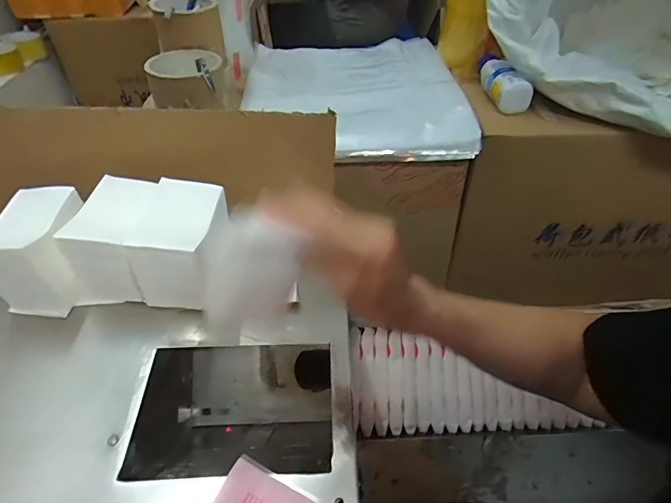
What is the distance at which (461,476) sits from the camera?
1.007 m

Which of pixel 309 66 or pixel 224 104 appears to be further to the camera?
pixel 309 66

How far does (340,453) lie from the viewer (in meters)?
0.368

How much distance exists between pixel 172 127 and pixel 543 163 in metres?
0.507

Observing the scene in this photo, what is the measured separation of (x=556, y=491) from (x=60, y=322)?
40.67 inches

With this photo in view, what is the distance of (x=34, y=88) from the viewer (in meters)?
1.046

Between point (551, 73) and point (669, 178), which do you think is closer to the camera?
point (551, 73)

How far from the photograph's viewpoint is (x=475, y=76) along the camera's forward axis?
714 millimetres

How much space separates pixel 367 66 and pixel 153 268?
0.548m

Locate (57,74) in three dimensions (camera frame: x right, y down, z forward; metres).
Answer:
(-0.713, -0.455, 1.125)

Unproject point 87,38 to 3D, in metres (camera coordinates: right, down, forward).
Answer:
(-0.611, -0.526, 1.080)

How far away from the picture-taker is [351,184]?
669 mm

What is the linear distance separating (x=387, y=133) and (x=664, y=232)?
1.622 ft

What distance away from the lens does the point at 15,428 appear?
0.404 metres

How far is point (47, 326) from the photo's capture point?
1.531 ft

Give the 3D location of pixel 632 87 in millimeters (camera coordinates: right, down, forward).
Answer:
(390, -216, 576)

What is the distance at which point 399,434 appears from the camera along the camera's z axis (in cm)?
47.7

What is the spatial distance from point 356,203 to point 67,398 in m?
0.460

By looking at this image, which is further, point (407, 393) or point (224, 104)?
point (224, 104)

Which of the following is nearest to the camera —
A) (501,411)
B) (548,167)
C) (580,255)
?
(501,411)

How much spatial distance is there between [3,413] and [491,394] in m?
0.491

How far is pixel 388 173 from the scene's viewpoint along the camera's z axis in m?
0.645

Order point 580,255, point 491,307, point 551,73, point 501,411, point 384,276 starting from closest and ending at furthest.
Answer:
point 384,276
point 491,307
point 501,411
point 551,73
point 580,255
